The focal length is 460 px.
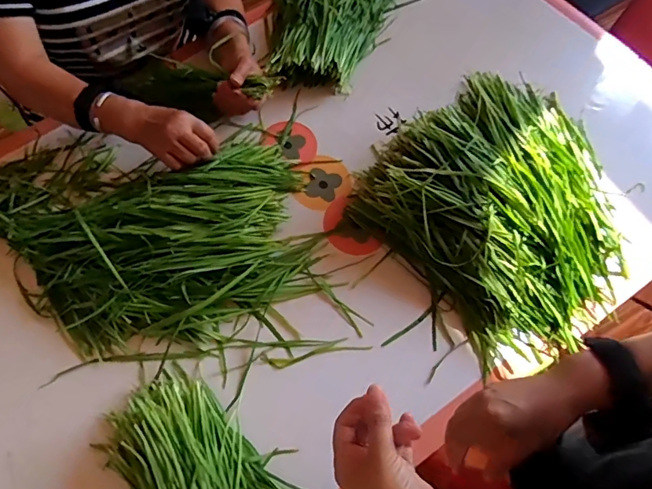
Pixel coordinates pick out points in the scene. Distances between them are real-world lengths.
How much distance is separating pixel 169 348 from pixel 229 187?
25.0 cm

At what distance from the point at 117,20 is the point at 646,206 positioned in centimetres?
90.1

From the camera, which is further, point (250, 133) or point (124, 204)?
point (250, 133)

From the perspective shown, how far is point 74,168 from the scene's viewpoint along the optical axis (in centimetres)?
76.0

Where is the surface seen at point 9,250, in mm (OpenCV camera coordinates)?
(-494, 9, 689)

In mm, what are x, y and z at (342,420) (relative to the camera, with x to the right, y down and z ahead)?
(13, 147, 376)

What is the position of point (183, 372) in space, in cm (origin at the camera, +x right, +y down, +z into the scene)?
(-19.6, 17.5, 61.3)

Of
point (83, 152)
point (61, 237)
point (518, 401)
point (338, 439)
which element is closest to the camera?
point (338, 439)

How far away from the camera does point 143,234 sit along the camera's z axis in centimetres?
63.4

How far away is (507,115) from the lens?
68.6 cm

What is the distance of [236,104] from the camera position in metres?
0.735

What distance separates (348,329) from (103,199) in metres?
0.416

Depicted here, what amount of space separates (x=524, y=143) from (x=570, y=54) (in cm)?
33.1

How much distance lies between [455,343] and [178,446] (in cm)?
37.8

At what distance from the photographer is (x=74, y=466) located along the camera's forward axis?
56.3 cm

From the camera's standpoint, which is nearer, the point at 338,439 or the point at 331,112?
the point at 338,439

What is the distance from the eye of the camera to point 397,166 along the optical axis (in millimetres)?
639

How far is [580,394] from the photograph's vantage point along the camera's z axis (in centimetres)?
41.6

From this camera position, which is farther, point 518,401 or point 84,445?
point 84,445

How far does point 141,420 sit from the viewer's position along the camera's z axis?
0.508 metres

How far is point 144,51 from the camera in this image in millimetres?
841

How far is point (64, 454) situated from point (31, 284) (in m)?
0.257

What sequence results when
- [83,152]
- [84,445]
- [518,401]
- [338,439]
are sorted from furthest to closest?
[83,152], [84,445], [518,401], [338,439]
